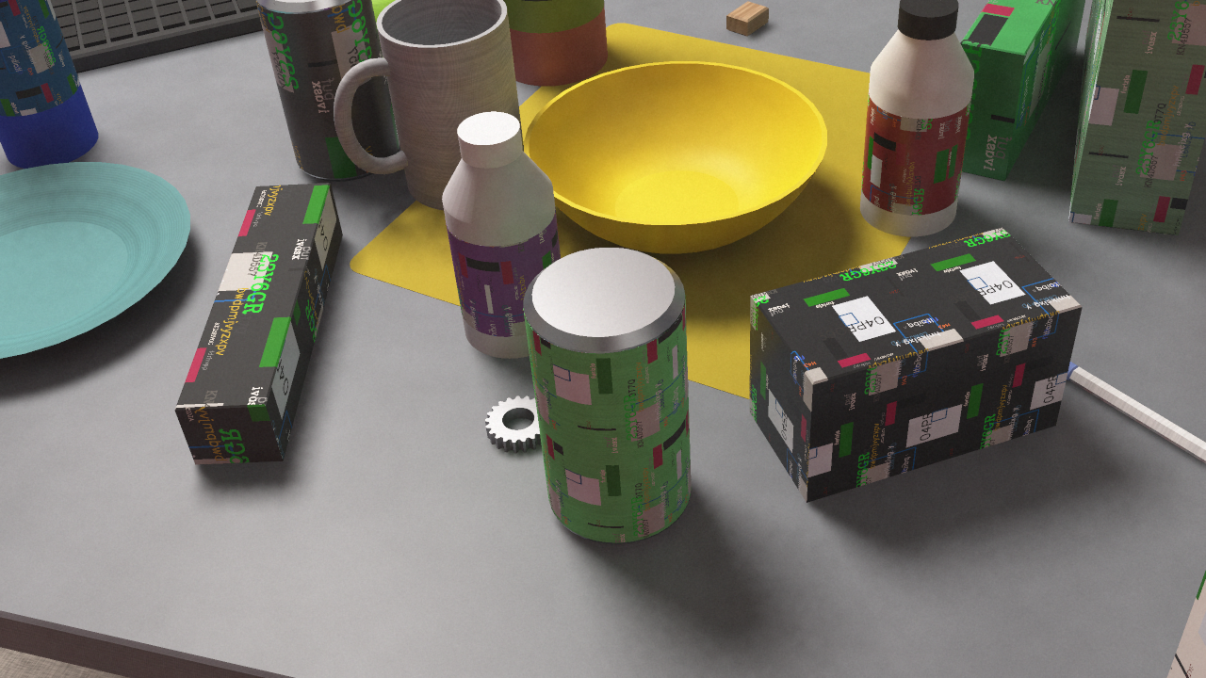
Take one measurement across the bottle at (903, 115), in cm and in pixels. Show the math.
Actual size ~ 5.4 cm
Edge pixels: (866, 113), (968, 121)
Apparent size = sqrt((968 - 866)**2 + (121 - 113)**2) = 102 px
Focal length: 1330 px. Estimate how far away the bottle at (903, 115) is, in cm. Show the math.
Depth = focal length * actual size / apparent size = 1330 * 5.4 / 102 = 70.4 cm
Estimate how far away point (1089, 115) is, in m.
0.710
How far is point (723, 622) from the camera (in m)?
0.558
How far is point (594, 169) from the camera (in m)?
0.801
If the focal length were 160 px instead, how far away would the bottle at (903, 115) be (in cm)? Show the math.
Depth = focal length * actual size / apparent size = 160 * 5.4 / 102 = 8.5 cm
